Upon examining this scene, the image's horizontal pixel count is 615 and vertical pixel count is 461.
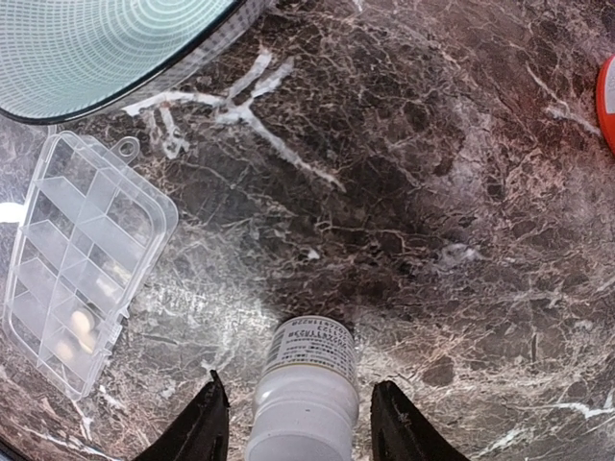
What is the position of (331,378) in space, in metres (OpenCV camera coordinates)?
(0.009, 0.042, 0.088)

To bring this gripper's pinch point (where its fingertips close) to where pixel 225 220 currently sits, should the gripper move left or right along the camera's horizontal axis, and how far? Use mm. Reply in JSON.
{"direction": "left", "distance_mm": 28}

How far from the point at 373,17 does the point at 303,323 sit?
113 millimetres

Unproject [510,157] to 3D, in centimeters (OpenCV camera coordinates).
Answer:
(8.0, -2.8, 10.4)

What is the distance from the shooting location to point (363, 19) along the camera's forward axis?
9.9cm

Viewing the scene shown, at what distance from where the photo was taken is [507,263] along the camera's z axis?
4.47 inches

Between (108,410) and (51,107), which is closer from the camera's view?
(51,107)

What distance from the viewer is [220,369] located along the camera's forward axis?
0.450 ft

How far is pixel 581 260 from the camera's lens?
109mm

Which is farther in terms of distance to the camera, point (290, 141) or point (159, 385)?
point (159, 385)

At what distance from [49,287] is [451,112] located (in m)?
0.200

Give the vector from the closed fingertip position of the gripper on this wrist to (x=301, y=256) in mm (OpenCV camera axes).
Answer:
(1, -42, 27)

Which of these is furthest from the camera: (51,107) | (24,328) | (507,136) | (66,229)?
(24,328)

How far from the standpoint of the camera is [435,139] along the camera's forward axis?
106mm

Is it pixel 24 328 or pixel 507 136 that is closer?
pixel 507 136

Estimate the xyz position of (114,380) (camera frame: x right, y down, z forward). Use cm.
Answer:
(-10.0, 8.2, 14.8)

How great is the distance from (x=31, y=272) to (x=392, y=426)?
177 millimetres

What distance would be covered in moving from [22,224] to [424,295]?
18.1 cm

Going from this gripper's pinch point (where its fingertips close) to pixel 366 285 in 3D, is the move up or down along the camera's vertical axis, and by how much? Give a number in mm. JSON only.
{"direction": "up", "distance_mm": 31}

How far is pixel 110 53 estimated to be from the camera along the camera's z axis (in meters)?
0.089

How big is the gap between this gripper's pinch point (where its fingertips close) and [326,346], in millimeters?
19

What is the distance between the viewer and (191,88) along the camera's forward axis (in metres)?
0.110

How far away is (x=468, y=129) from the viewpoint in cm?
10.4

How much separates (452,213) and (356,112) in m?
0.050

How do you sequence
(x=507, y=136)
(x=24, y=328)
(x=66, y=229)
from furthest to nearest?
1. (x=24, y=328)
2. (x=66, y=229)
3. (x=507, y=136)

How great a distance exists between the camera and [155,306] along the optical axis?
0.436 feet

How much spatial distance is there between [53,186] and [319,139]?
0.383ft
